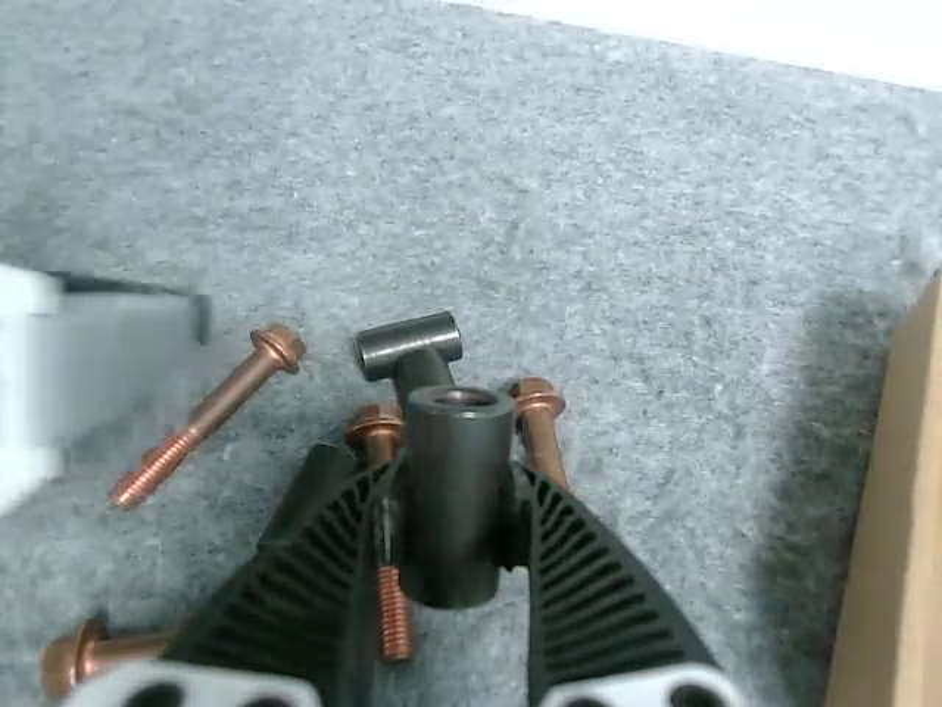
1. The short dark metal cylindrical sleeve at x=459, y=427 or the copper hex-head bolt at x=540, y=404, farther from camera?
The copper hex-head bolt is the farther one.
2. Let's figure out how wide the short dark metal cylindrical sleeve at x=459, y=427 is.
About 18 mm, judging by the image.
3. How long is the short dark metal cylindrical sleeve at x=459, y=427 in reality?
Around 40 mm, longest side.
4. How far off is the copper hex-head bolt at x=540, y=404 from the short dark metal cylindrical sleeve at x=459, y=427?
About 104 mm, straight-line.
